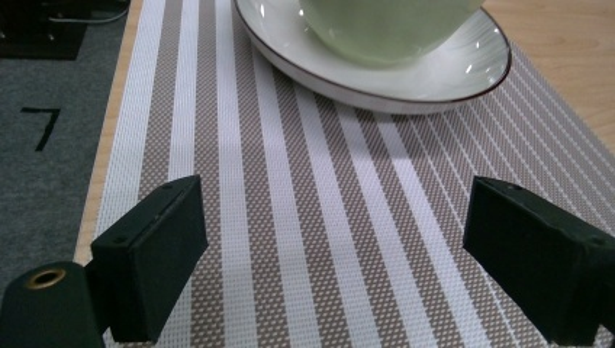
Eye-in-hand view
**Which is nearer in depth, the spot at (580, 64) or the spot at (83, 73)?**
spot at (580, 64)

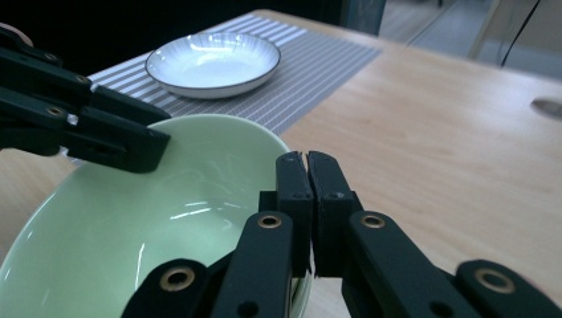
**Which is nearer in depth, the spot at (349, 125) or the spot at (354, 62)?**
spot at (349, 125)

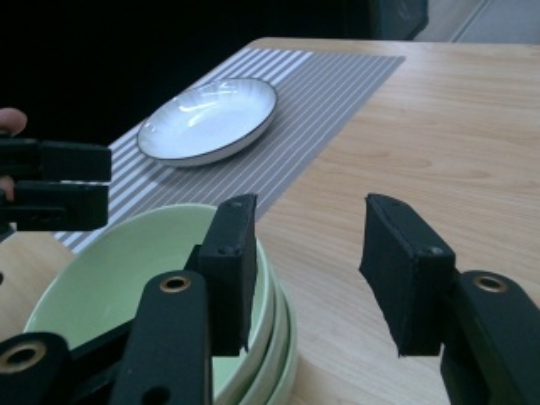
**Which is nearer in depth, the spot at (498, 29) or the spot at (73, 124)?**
spot at (73, 124)

